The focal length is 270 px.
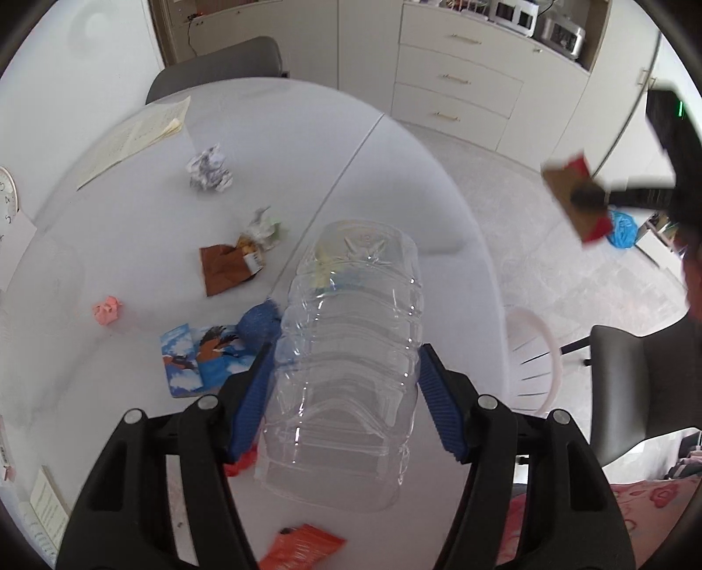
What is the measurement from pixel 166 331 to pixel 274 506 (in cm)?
19.0

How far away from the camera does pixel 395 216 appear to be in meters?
0.288

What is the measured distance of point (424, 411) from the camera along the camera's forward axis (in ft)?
0.647

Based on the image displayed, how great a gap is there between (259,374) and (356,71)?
1.976m

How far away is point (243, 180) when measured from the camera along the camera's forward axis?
314 millimetres

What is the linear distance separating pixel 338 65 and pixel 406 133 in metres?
1.628

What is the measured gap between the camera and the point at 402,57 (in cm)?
120.5

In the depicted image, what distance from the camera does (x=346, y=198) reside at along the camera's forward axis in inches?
11.74

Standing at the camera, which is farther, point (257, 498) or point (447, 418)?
point (257, 498)

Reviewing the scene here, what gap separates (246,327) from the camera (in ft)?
0.609

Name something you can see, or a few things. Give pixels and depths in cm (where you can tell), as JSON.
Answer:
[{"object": "blue printed pack", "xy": [206, 360], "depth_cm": 16.8}, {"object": "clear plastic bottle", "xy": [347, 351]}, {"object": "brown wrapper", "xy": [226, 270], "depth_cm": 24.2}, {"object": "bin", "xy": [533, 351], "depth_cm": 49.8}, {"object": "booklet", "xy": [136, 138], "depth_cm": 40.6}, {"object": "pink scrap", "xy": [106, 309]}]

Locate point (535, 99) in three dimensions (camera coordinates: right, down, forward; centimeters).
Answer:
(117.1, -115.2, 105.5)

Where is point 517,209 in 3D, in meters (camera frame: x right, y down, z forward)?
(1.019, -0.453, 1.336)

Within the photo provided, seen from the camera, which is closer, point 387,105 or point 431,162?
point 431,162

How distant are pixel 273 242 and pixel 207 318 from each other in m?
0.101

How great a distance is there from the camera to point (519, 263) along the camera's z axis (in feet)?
3.823

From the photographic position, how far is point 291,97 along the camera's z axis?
17.15 inches

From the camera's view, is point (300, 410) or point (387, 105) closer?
point (300, 410)
